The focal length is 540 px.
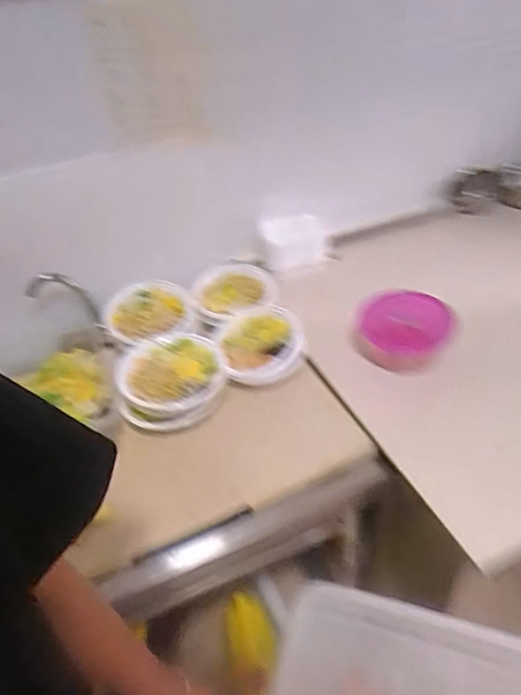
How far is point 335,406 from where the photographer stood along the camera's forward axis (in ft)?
2.838

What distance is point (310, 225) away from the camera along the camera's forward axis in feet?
3.926

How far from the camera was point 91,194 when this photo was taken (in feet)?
3.635

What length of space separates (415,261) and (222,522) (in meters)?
0.695

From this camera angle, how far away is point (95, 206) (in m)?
1.094

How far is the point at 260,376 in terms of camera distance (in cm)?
88.4

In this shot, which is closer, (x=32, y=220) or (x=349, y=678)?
(x=349, y=678)

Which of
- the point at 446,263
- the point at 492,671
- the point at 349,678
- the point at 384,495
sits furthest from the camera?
the point at 446,263

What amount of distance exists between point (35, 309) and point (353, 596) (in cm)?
83.6

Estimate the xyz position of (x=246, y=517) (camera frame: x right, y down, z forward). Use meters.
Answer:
(-0.020, 0.237, 0.751)

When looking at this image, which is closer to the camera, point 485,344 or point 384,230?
point 485,344

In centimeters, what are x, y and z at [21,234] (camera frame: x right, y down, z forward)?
(-41.9, -19.7, 94.2)

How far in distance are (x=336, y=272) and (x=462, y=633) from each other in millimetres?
952

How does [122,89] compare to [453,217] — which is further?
[453,217]

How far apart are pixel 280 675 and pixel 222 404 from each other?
0.588 metres

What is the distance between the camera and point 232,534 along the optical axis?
73.7 cm

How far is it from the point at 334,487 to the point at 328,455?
46mm

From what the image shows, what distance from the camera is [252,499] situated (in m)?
0.763

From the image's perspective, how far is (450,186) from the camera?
4.323ft

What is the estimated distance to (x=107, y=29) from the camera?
878mm

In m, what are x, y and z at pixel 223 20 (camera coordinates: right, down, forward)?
(-0.072, -0.638, 1.047)

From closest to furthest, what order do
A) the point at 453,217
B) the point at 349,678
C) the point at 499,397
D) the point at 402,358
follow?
the point at 349,678 < the point at 402,358 < the point at 499,397 < the point at 453,217

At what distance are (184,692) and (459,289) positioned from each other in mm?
859
